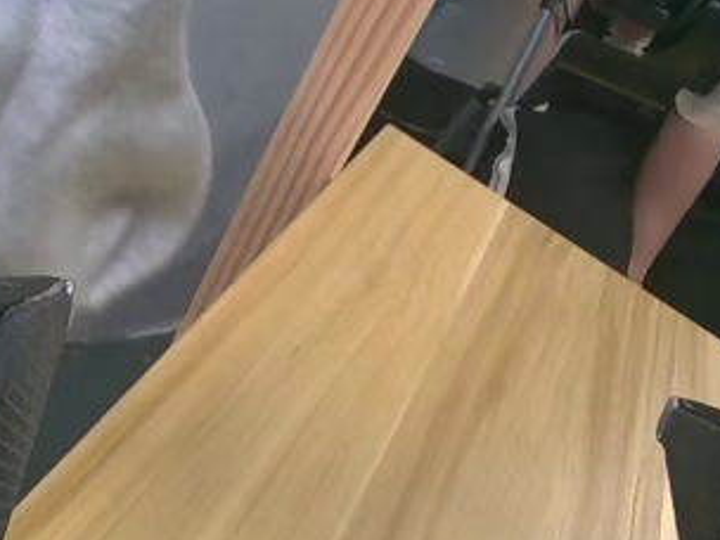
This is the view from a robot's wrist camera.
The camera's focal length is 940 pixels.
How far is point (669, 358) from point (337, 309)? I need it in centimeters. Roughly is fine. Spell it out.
Nineteen centimetres.
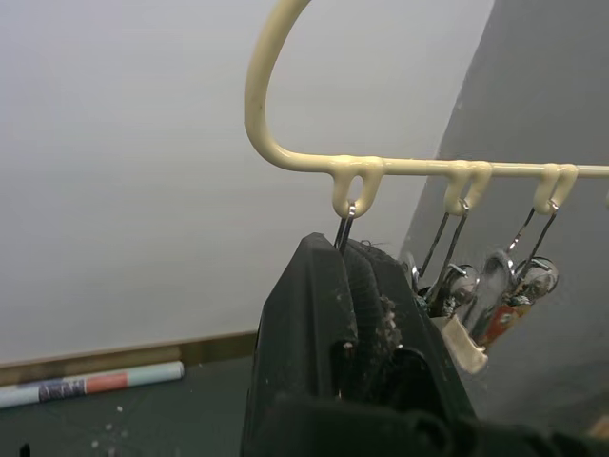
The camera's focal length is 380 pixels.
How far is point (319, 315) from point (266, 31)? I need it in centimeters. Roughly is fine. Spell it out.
Six centimetres.
